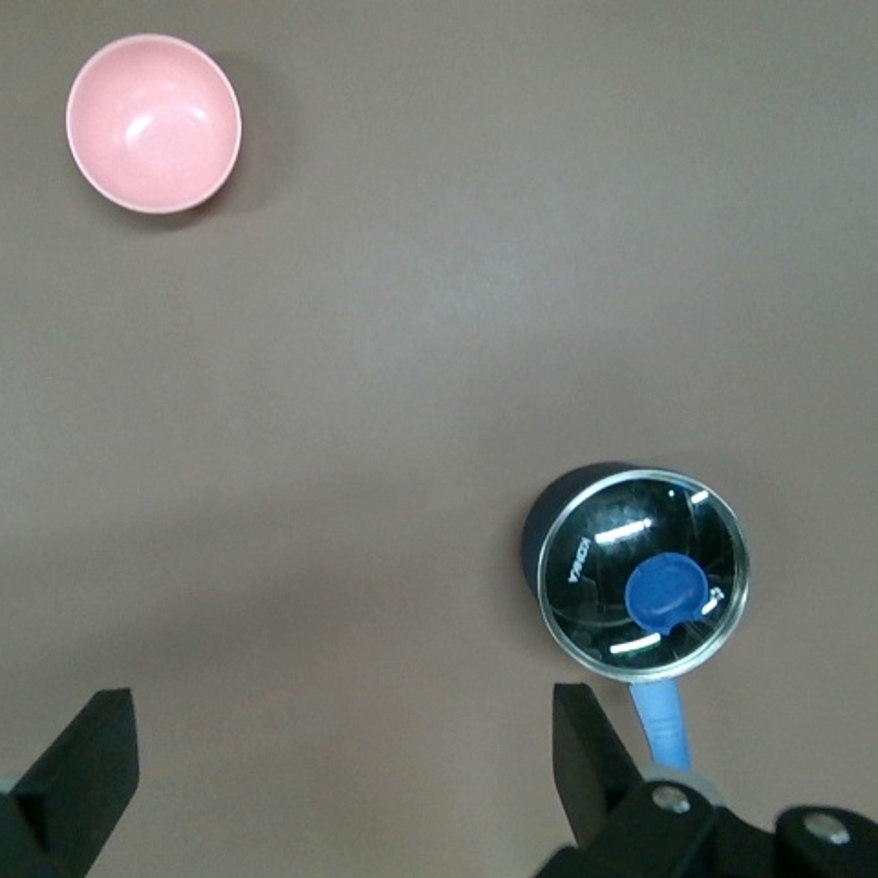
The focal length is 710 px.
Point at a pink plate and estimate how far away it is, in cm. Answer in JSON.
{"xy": [154, 117], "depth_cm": 59.4}
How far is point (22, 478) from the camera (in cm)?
63.0
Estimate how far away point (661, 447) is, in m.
0.641
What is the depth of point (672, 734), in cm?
59.5
